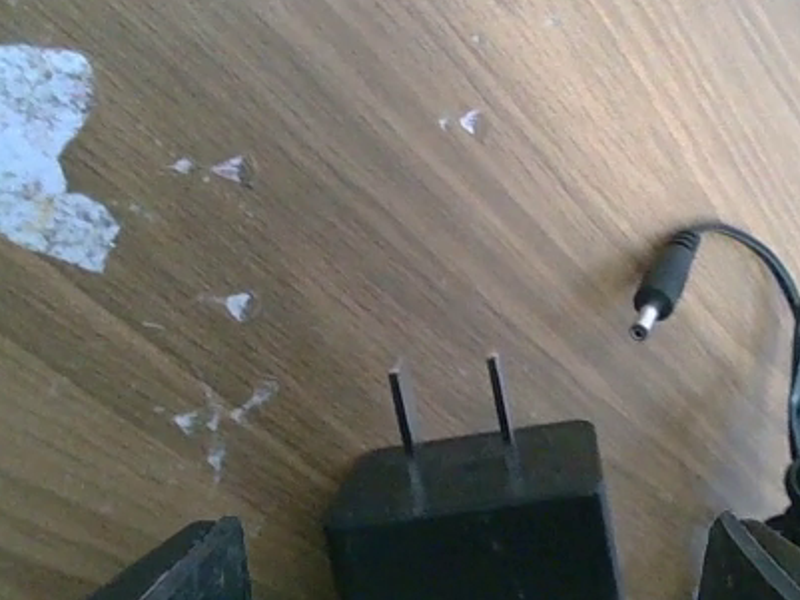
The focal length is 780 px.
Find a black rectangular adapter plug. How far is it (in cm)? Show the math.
Pixel: (471, 543)
Opposite edges: (340, 595), (614, 552)
Span in pixels = sqrt((614 - 340)^2 + (595 - 552)^2) = 277 px
True span ≈ 3.2 cm
Depth = focal length * true span / span in pixels = 780 * 3.2 / 277 = 9.0 cm
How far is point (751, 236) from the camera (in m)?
0.185
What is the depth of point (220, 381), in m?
0.103
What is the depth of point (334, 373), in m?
0.114
